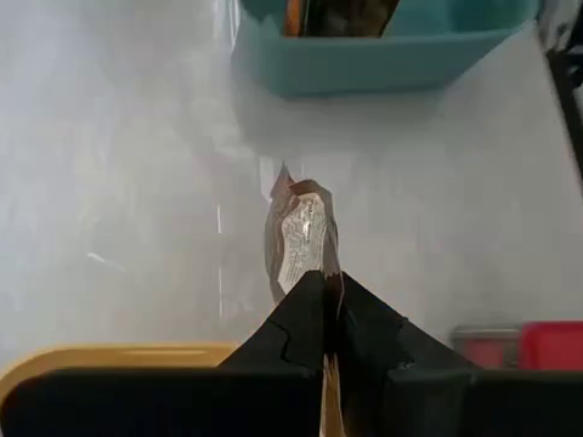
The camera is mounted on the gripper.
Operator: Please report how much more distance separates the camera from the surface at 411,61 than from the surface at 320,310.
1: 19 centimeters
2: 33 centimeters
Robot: 1
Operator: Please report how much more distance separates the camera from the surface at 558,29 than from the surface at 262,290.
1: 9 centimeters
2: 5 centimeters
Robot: 1
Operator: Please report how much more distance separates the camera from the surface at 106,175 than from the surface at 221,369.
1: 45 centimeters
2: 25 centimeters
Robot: 2
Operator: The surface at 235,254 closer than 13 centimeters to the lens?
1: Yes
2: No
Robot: 2
